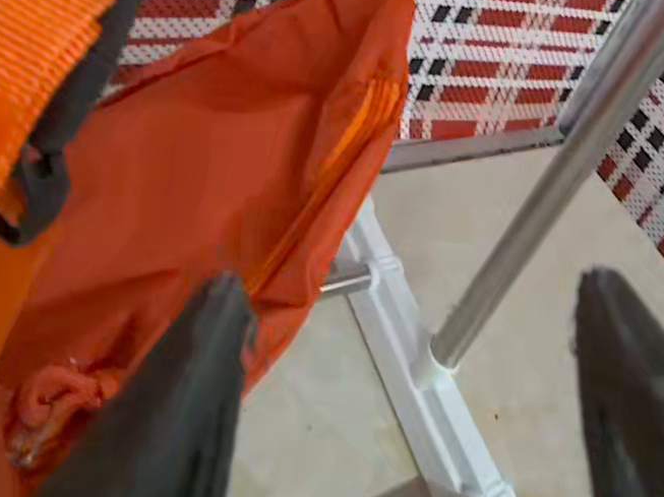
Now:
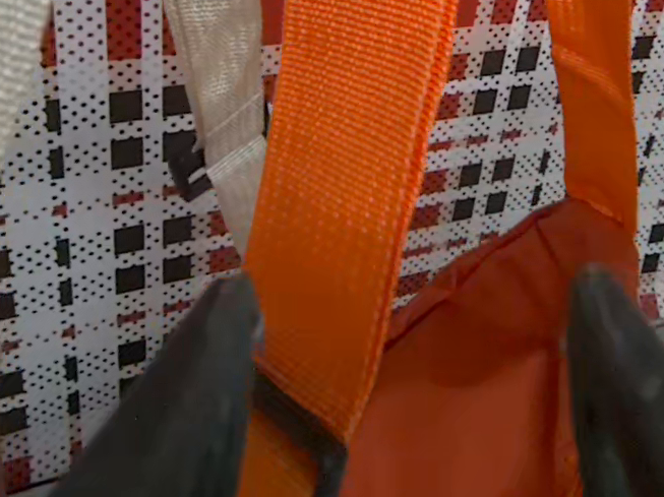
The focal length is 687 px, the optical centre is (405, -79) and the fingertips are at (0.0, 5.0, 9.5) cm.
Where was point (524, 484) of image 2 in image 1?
[269, 195]
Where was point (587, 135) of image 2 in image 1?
out of view
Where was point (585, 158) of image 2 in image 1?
out of view
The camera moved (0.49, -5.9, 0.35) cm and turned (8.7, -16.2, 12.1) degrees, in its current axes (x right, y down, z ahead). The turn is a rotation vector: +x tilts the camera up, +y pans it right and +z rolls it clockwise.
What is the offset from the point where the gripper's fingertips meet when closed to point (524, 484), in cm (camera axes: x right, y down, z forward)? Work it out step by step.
Same point in image 1: (269, 195)
Lens distortion: small, but non-square pixels can throw off triangulation
Estimated depth ~ 28.9 cm
Right of the camera ~ 5.0 cm
Down from the camera ~ 22.3 cm
Offset = (right, down, depth) - fingertips = (5.0, 22.3, 28.9) - (0.0, 5.0, 9.5) = (5.0, 17.3, 19.4) cm
Between the fingers? no
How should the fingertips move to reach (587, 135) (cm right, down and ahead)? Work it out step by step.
Same point in image 1: out of view, so can't triangulate
Estimated depth ~ 27.8 cm
Right of the camera ~ 7.4 cm
Down from the camera ~ 8.1 cm
Offset = (right, down, depth) - fingertips = (7.4, 8.1, 27.8) - (0.0, 5.0, 9.5) = (7.4, 3.1, 18.3) cm
Between the fingers? no
